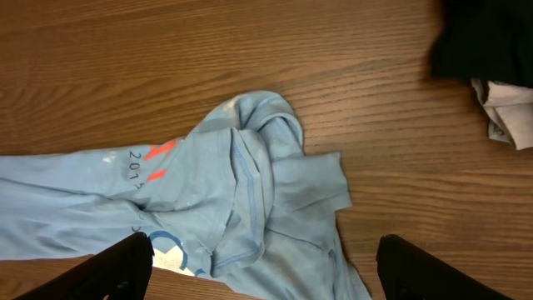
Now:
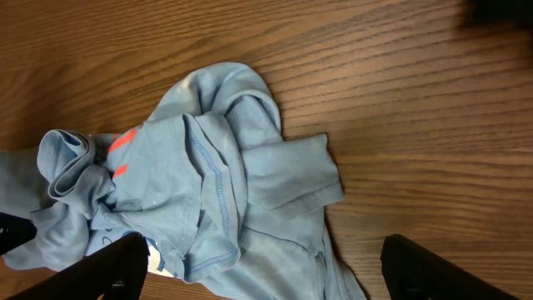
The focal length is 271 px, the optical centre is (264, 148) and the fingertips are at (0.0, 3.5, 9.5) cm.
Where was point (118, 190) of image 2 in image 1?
[152, 192]
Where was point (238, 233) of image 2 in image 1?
[263, 231]
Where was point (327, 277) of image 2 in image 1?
[337, 273]
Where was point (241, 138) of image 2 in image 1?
[271, 151]
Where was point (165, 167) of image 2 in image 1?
[206, 171]
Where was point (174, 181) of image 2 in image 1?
[211, 184]
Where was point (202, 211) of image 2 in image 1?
[232, 212]
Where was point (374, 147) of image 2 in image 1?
[361, 165]
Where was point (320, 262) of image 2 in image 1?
[331, 258]
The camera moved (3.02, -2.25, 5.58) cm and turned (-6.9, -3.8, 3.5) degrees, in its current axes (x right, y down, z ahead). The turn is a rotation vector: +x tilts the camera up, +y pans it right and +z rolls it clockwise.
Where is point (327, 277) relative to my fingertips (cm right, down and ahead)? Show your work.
Match in image 1: (337, 273)
Lens distortion: small
With the camera's turn undone = (337, 273) rotated by (6.9, 3.8, -3.5) degrees = (359, 232)
Parallax in y = 232 - 277 = -45 px
Pixels from centre = 232 - 148 = 84 px
Depth = (focal length × move down - pixels from centre × move ahead) / parallax = (271 × (-2.25) - 84 × 5.58) / (-45) = (-609.75 - 468.72) / (-45) = -1078.47 / (-45) = 24.0 cm
Right of the camera = (x - centre x) × depth / focal length = (327 - 264) × 24.0 / 271 = 5.6 cm
Down from the camera = (y - centre y) × depth / focal length = (277 - 148) × 24.0 / 271 = 11.4 cm
From the fingertips = (right, down, depth) - fingertips = (5.6, 11.4, 24.0) - (0.0, 3.5, 9.5) = (5.6, 7.9, 14.5) cm
Between the fingers? no
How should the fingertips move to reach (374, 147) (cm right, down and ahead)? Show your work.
Match in image 1: (361, 165)
Lens distortion: small
With the camera's turn undone = (361, 165) rotated by (6.9, 3.8, -3.5) degrees = (382, 126)
Parallax in y = 126 - 147 = -21 px
Pixels from centre = 126 - 148 = -22 px
Depth = (focal length × move down - pixels from centre × move ahead) / parallax = (271 × (-2.25) - (-22) × 5.58) / (-21) = (-609.75 - (-122.76)) / (-21) = -486.99 / (-21) = 23.2 cm
Right of the camera = (x - centre x) × depth / focal length = (374 - 264) × 23.2 / 271 = 9.4 cm
Down from the camera = (y - centre y) × depth / focal length = (147 - 148) × 23.2 / 271 = -0.1 cm
From the fingertips = (right, down, depth) - fingertips = (9.4, -0.1, 23.2) - (0.0, 3.5, 9.5) = (9.4, -3.6, 13.7) cm
Between the fingers? no
